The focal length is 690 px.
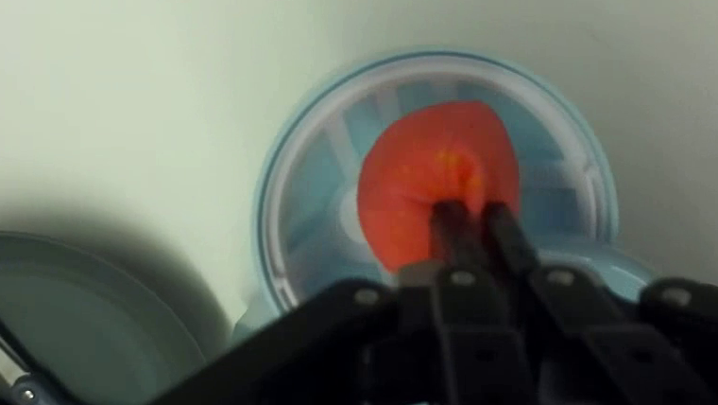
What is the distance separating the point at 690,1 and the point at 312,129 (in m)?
0.300

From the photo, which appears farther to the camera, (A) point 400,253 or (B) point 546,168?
(B) point 546,168

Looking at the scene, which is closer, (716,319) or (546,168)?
(716,319)

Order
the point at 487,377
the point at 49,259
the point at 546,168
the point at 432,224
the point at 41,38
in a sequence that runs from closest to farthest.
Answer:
the point at 487,377, the point at 432,224, the point at 546,168, the point at 41,38, the point at 49,259

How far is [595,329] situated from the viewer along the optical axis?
0.350ft

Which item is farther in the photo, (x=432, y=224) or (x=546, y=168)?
(x=546, y=168)

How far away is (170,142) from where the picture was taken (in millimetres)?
405

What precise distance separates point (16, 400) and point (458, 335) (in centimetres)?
40.4

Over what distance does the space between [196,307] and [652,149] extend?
293mm

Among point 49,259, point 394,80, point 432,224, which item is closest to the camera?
point 432,224

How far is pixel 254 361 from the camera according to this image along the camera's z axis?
0.104 meters

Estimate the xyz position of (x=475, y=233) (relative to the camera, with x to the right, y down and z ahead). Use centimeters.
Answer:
(2.5, 0.7, 15.2)

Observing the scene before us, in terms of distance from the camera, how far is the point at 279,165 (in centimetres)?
19.9

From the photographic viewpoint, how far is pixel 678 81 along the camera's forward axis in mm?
407

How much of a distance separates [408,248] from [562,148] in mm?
62

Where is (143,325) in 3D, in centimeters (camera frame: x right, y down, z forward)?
(-13.4, 7.5, 43.0)

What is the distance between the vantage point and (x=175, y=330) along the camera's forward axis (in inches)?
16.70

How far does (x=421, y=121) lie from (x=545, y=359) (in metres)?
0.075

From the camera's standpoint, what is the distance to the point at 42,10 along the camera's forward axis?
0.382 m

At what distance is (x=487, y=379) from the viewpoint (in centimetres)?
9.5

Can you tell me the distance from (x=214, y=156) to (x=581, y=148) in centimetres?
25.5

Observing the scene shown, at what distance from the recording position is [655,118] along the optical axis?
41.2cm

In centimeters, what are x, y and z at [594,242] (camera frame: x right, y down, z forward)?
(7.1, 1.2, 21.1)
